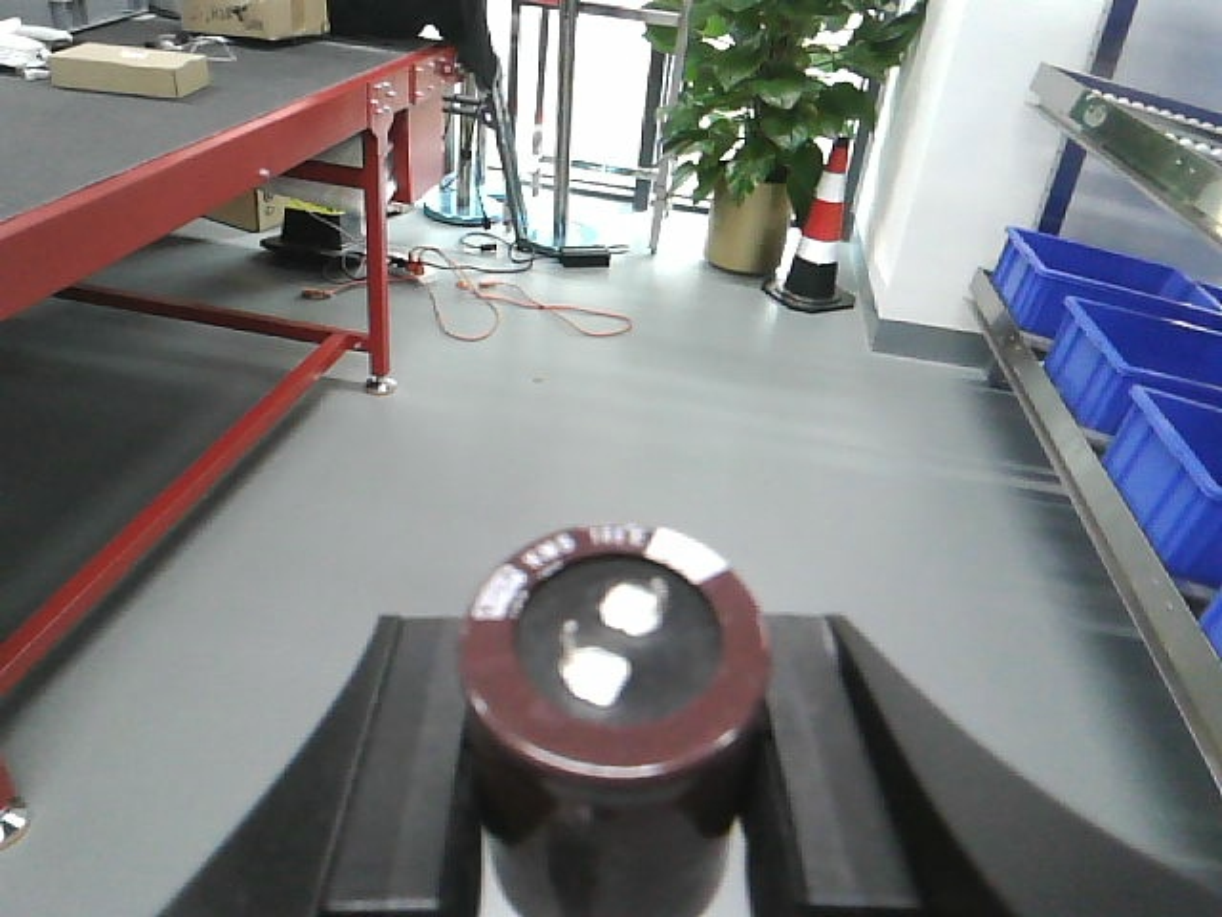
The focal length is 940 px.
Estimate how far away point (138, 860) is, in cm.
123.5
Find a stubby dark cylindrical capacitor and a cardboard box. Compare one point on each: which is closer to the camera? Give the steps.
Stubby dark cylindrical capacitor: pixel (617, 648), depth ≈ 9.6 cm
Cardboard box: pixel (104, 67), depth ≈ 152.8 cm
Comparison: 9.6 < 152.8
Answer: stubby dark cylindrical capacitor
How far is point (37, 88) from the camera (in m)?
1.54
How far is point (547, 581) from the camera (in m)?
0.10
